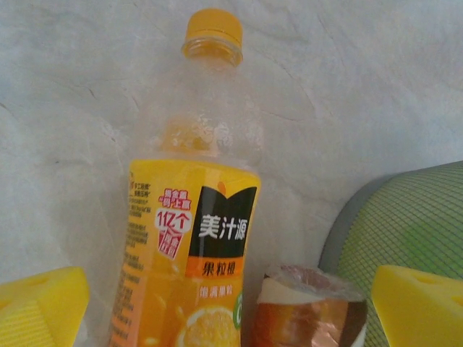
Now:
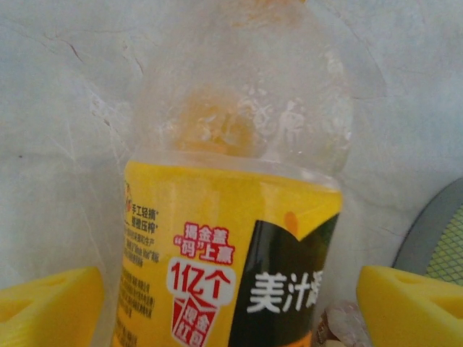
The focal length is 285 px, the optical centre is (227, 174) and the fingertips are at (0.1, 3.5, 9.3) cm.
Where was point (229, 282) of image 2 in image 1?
[188, 219]
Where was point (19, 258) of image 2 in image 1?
[55, 229]
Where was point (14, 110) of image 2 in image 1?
[53, 132]
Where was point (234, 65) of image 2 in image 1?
[193, 102]
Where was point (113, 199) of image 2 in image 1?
[117, 191]
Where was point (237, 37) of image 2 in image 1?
[195, 86]
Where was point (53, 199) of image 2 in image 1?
[77, 191]
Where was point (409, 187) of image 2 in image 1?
[336, 184]
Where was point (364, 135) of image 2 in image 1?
[299, 146]
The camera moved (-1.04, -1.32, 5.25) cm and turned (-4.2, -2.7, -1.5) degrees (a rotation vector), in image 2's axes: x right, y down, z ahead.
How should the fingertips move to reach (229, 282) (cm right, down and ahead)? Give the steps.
In image 1: (188, 219)
Lens distortion: small
With the camera's turn undone = (188, 219) rotated by (4.2, 2.7, 1.5) degrees = (201, 197)
Shift in y = 197 - 282 = -85 px
Pixels from centre = 197 - 174 = 23 px
Depth = (focal length * move down - pixels from centre * move ahead) / shift = (285 * (-1.32) - 23 * 5.25) / (-85) = (-376.2 - 120.75) / (-85) = -496.95 / (-85) = 5.8 cm
Right of the camera = (x - centre x) * depth / focal length = (229 - 227) * 5.8 / 285 = 0.0 cm
Down from the camera = (y - centre y) * depth / focal length = (282 - 174) * 5.8 / 285 = 2.2 cm
From the fingertips = (right, down, depth) - fingertips = (0.0, 2.2, 5.8) - (0.1, 3.5, 9.3) = (-0.1, -1.3, -3.5) cm
Between the fingers? no
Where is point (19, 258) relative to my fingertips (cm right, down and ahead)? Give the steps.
In image 1: (55, 229)
Lens distortion: small
With the camera's turn undone = (55, 229) rotated by (4.2, 2.7, 1.5) degrees = (73, 202)
Shift in y = 202 - 258 = -56 px
Pixels from centre = 202 - 174 = 28 px
Depth = (focal length * move down - pixels from centre * move ahead) / shift = (285 * (-1.32) - 28 * 5.25) / (-56) = (-376.2 - 147) / (-56) = -523.2 / (-56) = 9.3 cm
Right of the camera = (x - centre x) * depth / focal length = (19 - 227) * 9.3 / 285 = -6.8 cm
Down from the camera = (y - centre y) * depth / focal length = (258 - 174) * 9.3 / 285 = 2.7 cm
From the fingertips = (right, down, depth) - fingertips = (-6.8, 2.7, 9.3) - (0.1, 3.5, 9.3) = (-6.9, -0.8, 0.0) cm
Between the fingers? no
